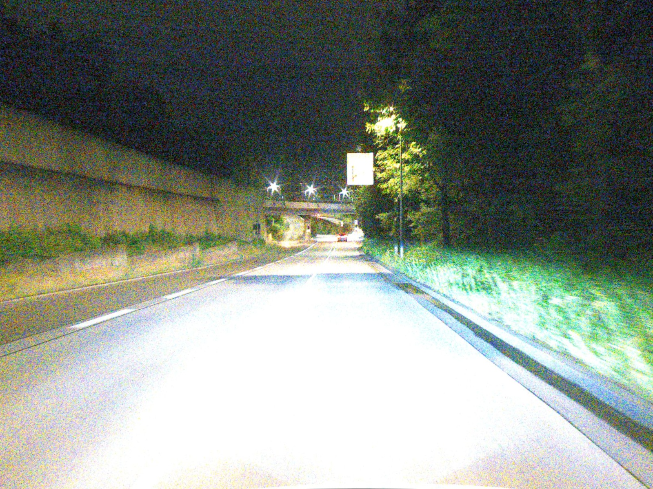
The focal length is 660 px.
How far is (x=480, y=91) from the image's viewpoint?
19.1 meters

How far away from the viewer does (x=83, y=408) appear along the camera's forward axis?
6158 mm

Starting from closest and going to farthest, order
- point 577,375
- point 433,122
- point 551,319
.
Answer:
1. point 577,375
2. point 551,319
3. point 433,122

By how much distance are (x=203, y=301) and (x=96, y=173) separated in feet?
59.8

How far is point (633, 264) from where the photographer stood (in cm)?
1019

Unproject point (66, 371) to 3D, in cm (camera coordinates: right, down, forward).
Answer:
(-301, 140, 780)

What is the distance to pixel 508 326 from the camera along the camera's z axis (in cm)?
1068

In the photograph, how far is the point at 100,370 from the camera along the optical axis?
7.87m

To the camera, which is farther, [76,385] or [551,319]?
[551,319]

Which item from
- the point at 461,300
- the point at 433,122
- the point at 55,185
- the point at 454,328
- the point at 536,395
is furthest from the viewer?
the point at 55,185

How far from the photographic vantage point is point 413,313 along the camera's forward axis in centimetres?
1403

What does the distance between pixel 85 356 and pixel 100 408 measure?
2.94 m

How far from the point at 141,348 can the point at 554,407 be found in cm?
583

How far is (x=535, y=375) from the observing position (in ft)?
24.9

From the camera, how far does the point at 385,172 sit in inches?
1886

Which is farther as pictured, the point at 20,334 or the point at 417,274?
the point at 417,274

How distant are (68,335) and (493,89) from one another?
46.7 feet

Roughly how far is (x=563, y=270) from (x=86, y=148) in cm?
2459

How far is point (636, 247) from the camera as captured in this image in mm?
11396

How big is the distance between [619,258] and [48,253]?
1805cm

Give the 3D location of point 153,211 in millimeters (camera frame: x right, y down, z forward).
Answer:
(-10706, -1934, 41422)

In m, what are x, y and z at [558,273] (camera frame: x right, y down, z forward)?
(5.04, 0.60, 14.09)

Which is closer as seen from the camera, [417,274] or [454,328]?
[454,328]
